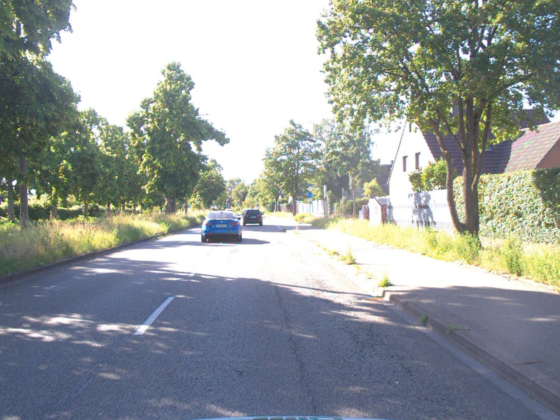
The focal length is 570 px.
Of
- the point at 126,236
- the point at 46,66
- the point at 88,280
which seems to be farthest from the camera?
the point at 126,236

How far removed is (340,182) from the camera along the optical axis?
77.0 m

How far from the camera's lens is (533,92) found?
1649 cm

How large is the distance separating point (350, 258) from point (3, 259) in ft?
27.6

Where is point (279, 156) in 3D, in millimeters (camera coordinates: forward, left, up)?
(69005, 120, 6197)

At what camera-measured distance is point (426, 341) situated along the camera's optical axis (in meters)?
6.81

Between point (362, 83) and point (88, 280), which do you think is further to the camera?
point (362, 83)

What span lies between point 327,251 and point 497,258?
24.9 feet

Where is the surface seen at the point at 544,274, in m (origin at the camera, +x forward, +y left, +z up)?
(9.93, -4.60, -1.08)

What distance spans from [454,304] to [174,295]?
4.77m

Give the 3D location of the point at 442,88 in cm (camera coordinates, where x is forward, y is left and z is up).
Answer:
(1700, -486, 346)

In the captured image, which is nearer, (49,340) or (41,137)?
(49,340)

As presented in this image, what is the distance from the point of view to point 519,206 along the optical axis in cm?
1845

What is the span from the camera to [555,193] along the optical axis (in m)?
16.2

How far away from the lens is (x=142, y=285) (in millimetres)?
11434

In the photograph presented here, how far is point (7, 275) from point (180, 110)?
36601 mm

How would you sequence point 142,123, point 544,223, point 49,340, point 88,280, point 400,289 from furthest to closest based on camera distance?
point 142,123 > point 544,223 > point 88,280 > point 400,289 > point 49,340

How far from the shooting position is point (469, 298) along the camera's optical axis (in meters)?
8.71

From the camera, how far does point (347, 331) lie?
23.7ft

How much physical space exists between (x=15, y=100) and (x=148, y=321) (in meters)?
8.46

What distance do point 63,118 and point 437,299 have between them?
9.87 m

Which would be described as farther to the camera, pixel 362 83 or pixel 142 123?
pixel 142 123

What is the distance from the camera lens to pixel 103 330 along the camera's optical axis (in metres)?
7.22
